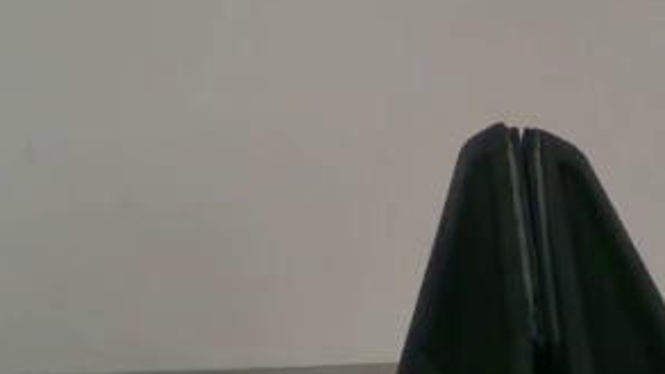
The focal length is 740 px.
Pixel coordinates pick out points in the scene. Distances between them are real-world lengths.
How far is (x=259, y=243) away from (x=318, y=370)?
67mm

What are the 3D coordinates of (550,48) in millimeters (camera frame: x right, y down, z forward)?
(125, -80, 412)

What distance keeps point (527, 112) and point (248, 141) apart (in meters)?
0.145

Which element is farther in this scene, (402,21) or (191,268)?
(402,21)

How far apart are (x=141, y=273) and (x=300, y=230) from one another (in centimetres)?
7.1

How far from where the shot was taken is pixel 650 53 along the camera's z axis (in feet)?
1.317

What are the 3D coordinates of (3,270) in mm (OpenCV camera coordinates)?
(-140, 36, 355)

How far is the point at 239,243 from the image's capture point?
1.163 ft

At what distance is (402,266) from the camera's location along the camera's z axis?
1.082ft

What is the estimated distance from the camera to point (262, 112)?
40.3cm

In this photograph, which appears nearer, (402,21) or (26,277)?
(26,277)

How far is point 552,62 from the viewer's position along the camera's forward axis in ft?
1.331

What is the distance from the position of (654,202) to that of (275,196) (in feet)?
0.602

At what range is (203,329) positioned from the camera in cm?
33.3

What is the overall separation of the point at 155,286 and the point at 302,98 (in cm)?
12.6

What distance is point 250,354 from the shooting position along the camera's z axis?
1.065ft

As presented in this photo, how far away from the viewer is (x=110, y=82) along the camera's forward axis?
42.5 centimetres

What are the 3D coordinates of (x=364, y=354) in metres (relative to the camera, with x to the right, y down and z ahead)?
(0.014, 0.071, 0.318)

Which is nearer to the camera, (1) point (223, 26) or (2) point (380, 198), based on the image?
(2) point (380, 198)

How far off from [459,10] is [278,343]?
228mm

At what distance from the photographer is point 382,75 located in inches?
16.17
